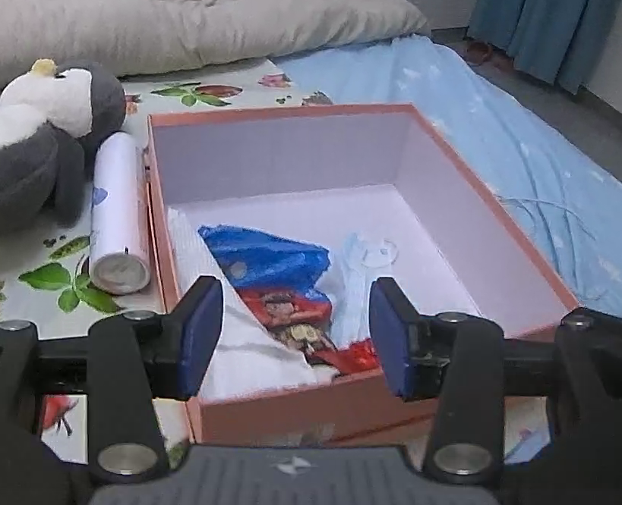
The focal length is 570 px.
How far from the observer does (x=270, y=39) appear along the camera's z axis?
0.887 meters

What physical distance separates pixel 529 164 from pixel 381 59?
0.363m

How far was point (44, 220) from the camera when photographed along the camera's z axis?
0.576 m

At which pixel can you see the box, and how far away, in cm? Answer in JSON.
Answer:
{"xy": [497, 206], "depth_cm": 52.2}

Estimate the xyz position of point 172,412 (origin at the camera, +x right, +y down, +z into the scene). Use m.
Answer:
(-0.112, 0.136, 0.449)

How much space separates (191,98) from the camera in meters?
0.759

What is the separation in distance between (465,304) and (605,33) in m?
2.106

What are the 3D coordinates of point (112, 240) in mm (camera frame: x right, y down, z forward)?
(-184, -7, 506)

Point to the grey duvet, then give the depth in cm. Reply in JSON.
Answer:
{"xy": [86, 1], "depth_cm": 75.3}

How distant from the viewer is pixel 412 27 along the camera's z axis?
1.100 metres

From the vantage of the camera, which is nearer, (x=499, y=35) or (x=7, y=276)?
(x=7, y=276)

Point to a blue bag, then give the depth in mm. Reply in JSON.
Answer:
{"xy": [276, 252], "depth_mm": 518}

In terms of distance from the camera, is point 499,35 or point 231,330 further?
point 499,35

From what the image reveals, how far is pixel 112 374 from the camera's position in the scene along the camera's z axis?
3.28 inches

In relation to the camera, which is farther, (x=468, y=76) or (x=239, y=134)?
(x=468, y=76)

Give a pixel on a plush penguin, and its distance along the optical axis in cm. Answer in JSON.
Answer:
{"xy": [11, 153], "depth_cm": 48.5}

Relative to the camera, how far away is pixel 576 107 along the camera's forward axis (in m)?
2.261

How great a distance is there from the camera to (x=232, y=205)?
64.8 cm

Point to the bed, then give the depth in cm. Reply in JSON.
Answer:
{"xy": [565, 168], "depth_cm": 81.9}

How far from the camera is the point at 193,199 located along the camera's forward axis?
635 mm

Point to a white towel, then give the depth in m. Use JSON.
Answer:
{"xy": [254, 350], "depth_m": 0.441}

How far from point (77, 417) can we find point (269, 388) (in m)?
0.164

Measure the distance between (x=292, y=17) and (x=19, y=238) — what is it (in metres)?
0.608
